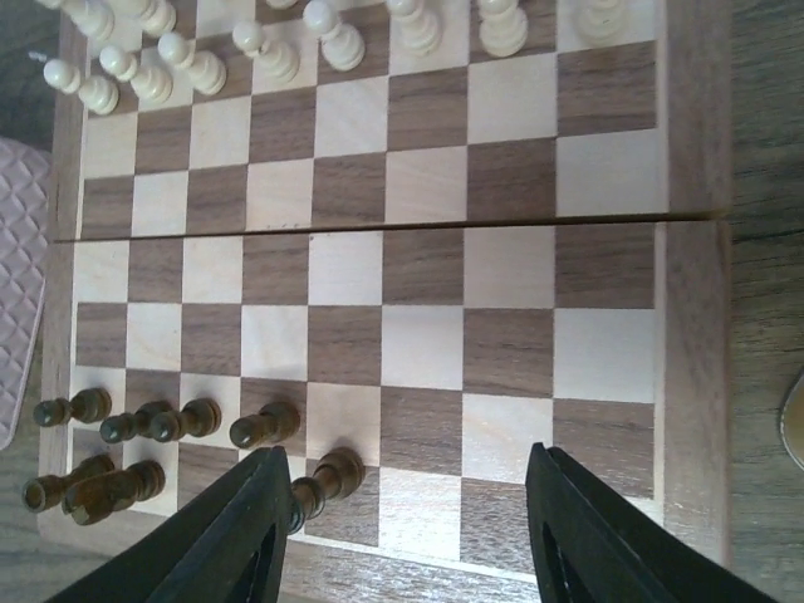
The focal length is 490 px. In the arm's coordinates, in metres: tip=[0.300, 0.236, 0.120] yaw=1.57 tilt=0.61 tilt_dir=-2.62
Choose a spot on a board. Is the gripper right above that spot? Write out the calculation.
Board: at (503, 315)
Spot straight below the gripper: (482, 417)
Error right in the image ≈ 0.008 m
Error up in the image ≈ 0.035 m
Image right, in the arm's axes = (cos(yaw), sin(yaw)) = (cos(1.57), sin(1.57)) = (0.001, 1.000)
Image up, in the arm's axes = (-sin(yaw), cos(yaw)) = (-1.000, 0.001)
Move = error right · image right + error up · image up = 0.008 · (0.001, 1.000) + 0.035 · (-1.000, 0.001) = (-0.035, 0.008) m
Goal = tip + move = (0.300, 0.236) + (-0.035, 0.008) = (0.265, 0.244) m
Distance to move = √((-0.035)² + 0.008²) = 0.036 m
Lined up (within 0.02 m)? 0.036 ≥ 0.02, so no
